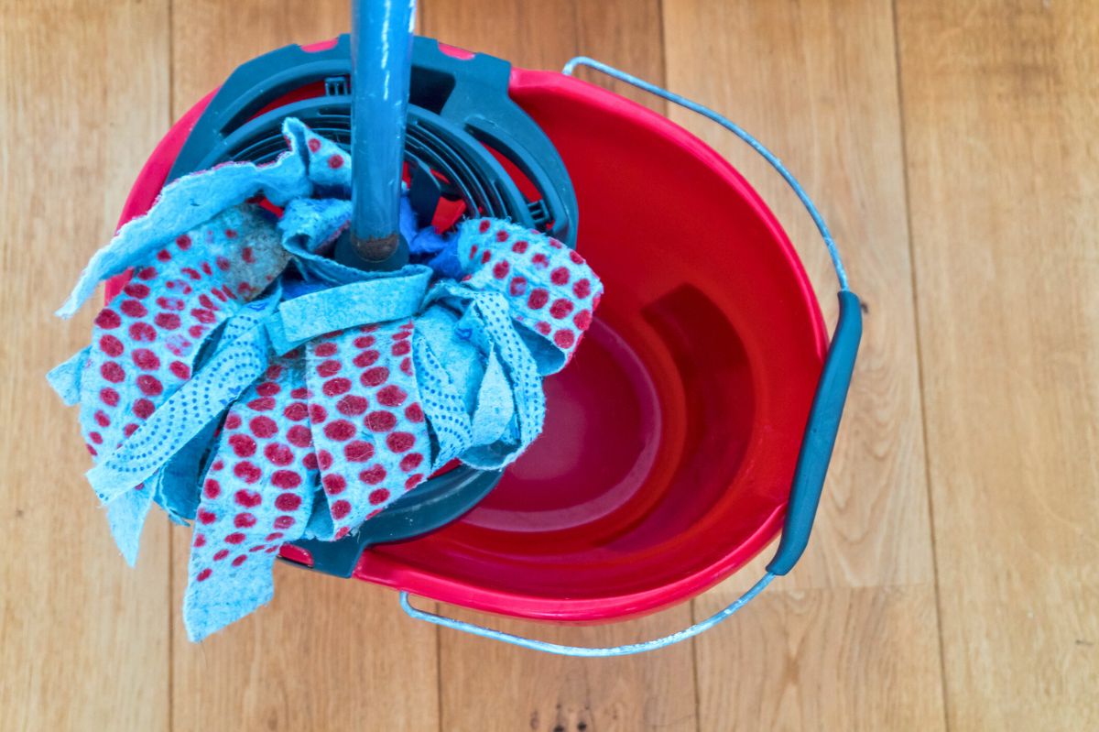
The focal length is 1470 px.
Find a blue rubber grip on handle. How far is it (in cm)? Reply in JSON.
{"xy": [820, 435], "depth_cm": 61.2}
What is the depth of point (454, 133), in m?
0.614
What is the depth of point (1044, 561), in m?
0.839
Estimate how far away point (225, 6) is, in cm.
81.8
